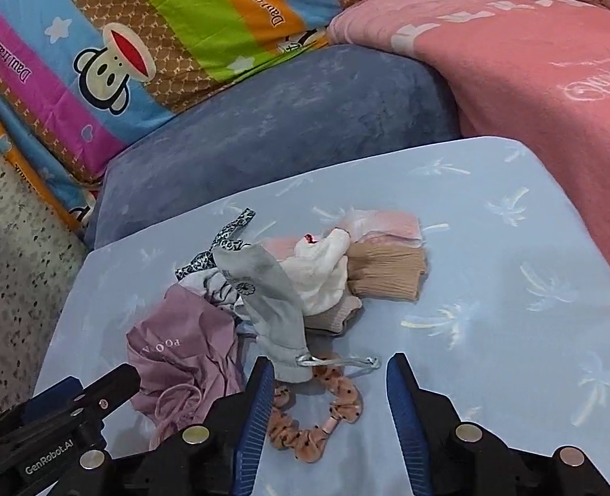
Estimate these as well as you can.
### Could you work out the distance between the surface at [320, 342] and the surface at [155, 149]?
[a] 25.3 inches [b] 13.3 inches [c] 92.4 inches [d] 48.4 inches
a

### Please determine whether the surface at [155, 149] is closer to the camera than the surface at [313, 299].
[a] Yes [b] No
b

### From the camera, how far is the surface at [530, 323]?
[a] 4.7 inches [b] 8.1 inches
b

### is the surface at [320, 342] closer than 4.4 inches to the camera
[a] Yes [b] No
b

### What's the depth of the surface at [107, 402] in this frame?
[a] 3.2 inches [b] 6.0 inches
b

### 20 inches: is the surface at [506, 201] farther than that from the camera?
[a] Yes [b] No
b

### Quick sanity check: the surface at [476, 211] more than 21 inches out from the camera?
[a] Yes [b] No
b

